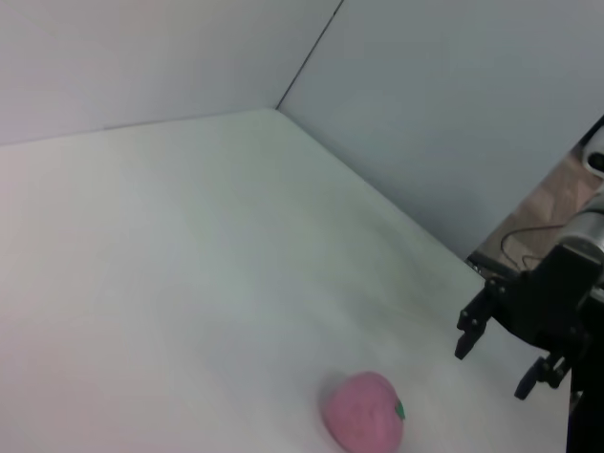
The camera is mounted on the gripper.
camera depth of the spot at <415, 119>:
85.4 cm
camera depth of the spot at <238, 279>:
54.3 cm
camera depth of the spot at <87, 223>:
48.9 cm
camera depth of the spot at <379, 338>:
59.6 cm
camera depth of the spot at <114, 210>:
51.9 cm
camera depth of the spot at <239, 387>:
44.4 cm
